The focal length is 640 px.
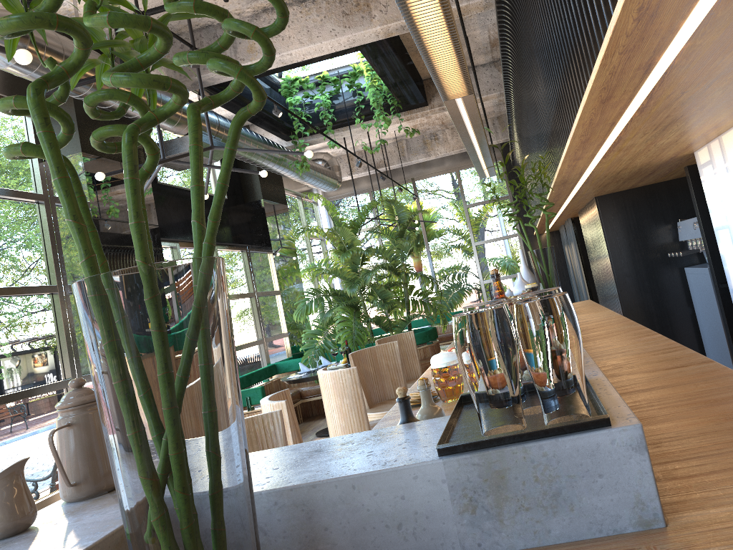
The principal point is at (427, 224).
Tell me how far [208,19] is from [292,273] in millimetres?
4802

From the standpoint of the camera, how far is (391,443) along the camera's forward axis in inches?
45.7

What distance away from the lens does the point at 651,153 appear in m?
4.32

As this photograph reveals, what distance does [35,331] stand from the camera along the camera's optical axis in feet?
17.2

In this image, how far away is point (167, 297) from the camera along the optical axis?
2.68 feet

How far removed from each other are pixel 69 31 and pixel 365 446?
83cm

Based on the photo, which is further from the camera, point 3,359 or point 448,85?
point 3,359

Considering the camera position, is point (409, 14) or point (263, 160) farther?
point (263, 160)

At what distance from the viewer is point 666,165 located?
527 cm

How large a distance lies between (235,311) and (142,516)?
332 inches

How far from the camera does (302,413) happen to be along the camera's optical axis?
30.1ft

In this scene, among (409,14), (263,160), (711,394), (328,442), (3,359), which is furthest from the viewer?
(263,160)

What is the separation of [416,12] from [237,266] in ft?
25.7

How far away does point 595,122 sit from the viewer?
285 cm

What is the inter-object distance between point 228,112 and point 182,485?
8.76 metres

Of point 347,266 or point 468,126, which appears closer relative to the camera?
point 468,126

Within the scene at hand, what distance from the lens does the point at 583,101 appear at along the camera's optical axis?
2480 millimetres

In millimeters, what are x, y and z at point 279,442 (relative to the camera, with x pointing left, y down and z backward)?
(569, 842, -2456)

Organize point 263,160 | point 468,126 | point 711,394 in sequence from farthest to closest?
point 263,160
point 468,126
point 711,394

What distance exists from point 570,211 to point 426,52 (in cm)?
617

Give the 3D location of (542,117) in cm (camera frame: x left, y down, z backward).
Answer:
(-89, -83, -490)

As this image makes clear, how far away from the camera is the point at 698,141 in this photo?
4.21 metres

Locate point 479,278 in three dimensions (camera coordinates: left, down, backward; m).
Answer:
(-1.10, 1.14, -13.20)
